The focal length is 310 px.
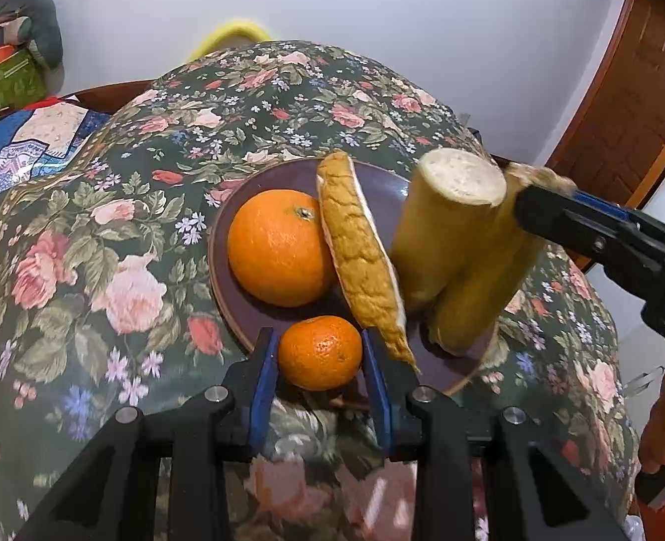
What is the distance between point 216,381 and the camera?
13.0cm

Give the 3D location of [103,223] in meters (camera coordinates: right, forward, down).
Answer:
(-0.145, 0.152, -0.028)

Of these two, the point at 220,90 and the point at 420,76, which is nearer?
the point at 220,90

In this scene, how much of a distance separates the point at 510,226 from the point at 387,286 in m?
0.056

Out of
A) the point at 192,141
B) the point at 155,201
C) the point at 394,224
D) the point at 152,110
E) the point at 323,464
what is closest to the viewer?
the point at 323,464

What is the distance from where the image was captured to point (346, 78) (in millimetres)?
429

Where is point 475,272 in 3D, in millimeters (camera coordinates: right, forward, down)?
(65, 128, 1)

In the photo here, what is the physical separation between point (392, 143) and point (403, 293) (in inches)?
9.75

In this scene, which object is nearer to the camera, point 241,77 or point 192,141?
point 192,141

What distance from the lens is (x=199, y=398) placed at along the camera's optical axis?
7.4 centimetres

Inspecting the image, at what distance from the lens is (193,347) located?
0.135 metres

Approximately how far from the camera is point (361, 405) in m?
0.133

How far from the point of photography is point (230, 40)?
958 mm

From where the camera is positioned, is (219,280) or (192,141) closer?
(219,280)

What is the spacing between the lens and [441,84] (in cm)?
132.9

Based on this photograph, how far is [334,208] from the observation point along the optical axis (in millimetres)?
129

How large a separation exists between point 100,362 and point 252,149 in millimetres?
251

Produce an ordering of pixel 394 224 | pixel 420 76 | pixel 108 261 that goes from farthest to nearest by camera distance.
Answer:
pixel 420 76 > pixel 394 224 > pixel 108 261

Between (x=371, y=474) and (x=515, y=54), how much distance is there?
1945mm

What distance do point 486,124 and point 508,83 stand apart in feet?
1.044

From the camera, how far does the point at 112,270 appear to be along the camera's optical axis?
5.50 inches

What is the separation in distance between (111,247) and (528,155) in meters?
2.442

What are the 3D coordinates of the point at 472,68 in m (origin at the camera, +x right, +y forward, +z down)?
(0.762, 1.247, -1.065)
